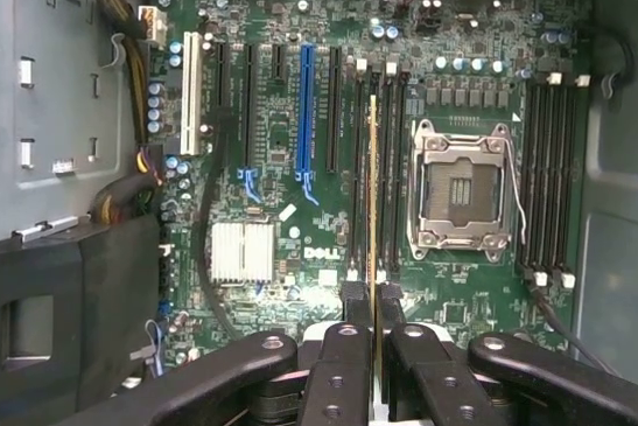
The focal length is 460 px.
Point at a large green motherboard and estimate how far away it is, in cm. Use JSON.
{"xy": [446, 60], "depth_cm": 33.3}
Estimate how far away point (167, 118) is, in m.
0.33
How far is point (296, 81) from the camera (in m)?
0.33
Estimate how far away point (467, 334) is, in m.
0.34
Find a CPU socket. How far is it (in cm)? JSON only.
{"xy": [458, 183], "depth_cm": 33.5}
